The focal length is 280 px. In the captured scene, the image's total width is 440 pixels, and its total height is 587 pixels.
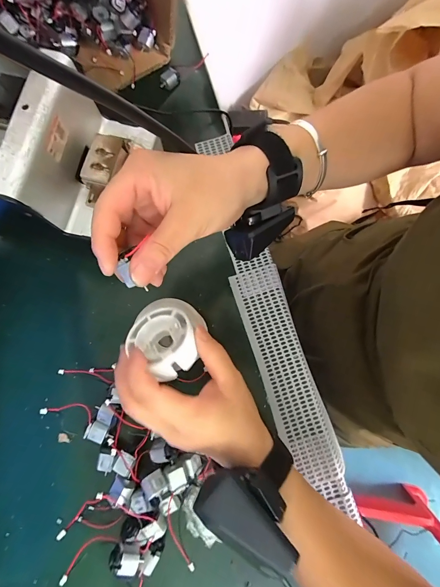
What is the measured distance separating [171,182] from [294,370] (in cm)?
23.3

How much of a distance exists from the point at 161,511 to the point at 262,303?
0.220 meters

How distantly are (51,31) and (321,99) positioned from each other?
26.58 inches

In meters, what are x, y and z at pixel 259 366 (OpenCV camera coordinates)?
(0.043, 0.077, 0.312)

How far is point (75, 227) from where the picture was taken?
25.2 cm

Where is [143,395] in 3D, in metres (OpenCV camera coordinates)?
(-0.051, 0.066, 0.192)

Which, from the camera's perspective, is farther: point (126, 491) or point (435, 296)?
point (126, 491)

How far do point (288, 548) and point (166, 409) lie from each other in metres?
0.117

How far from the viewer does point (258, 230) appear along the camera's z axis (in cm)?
23.2

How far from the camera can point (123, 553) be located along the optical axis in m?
0.256

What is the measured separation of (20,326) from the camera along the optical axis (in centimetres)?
32.7

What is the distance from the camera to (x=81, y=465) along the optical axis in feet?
0.961

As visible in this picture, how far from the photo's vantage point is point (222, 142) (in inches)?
13.90

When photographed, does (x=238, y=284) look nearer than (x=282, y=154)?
No

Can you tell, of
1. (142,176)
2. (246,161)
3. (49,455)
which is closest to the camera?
(142,176)

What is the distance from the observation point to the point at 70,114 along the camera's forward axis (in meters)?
0.249

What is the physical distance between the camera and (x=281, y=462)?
9.10 inches

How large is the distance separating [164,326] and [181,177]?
12.2cm

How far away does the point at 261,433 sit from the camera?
9.24 inches

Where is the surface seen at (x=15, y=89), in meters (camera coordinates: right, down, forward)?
(-0.190, -0.191, 0.253)

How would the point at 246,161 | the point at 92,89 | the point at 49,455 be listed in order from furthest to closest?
the point at 49,455
the point at 246,161
the point at 92,89

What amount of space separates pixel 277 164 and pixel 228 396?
0.175m

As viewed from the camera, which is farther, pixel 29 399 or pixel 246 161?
pixel 29 399
